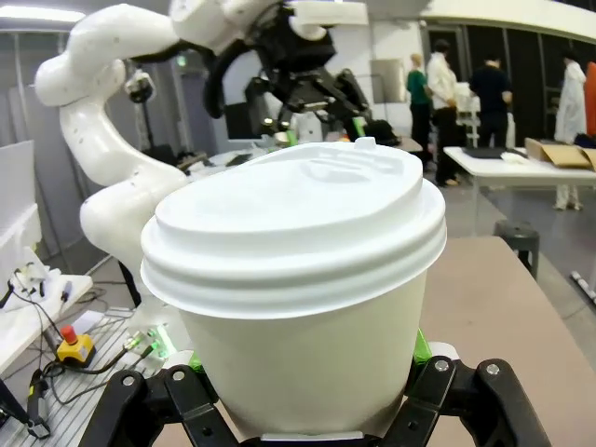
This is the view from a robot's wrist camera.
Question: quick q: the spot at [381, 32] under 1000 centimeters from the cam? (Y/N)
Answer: Y

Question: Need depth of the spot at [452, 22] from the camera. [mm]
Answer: It's 4788 millimeters away.

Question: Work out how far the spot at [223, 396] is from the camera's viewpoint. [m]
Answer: That's 0.090 meters.

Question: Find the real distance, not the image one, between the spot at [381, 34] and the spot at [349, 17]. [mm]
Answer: It's about 6184 millimeters.

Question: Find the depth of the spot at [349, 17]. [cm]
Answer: Estimated at 28.1 centimeters.

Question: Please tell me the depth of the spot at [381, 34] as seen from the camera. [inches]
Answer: Somewhere near 208.5 inches.

